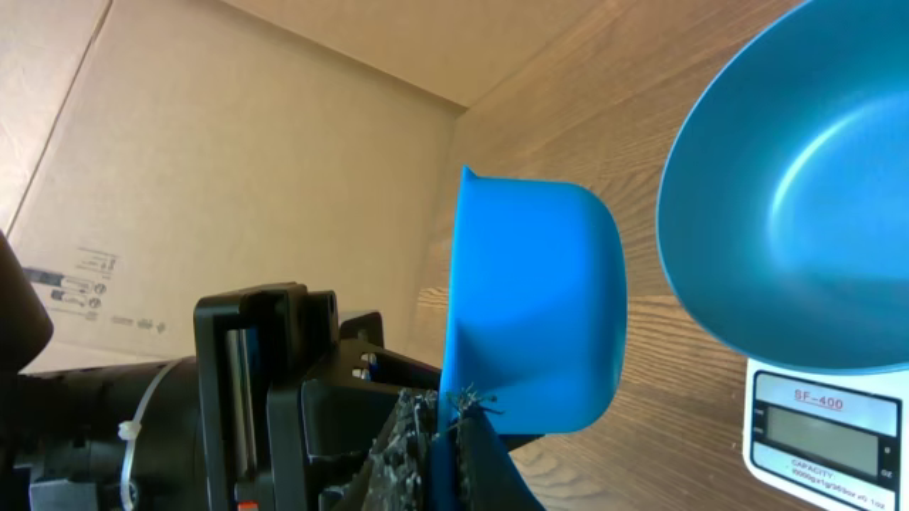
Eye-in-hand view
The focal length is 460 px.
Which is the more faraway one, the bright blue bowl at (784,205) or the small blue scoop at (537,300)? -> The bright blue bowl.
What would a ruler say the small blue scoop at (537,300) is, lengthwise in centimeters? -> 6.9 centimetres.
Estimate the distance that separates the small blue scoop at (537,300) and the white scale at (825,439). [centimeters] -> 22.6 centimetres.
